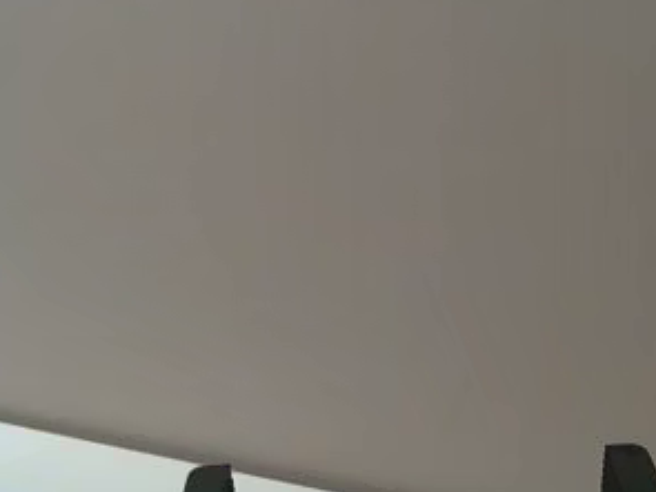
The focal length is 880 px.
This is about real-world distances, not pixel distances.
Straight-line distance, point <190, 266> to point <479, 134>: 18.1 centimetres.
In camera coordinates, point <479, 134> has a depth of 43.3 centimetres.
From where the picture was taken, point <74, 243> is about 52.4 centimetres away.
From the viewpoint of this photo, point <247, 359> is 50.8 centimetres away.
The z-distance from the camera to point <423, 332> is 46.9 centimetres.
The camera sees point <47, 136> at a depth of 50.9 centimetres.
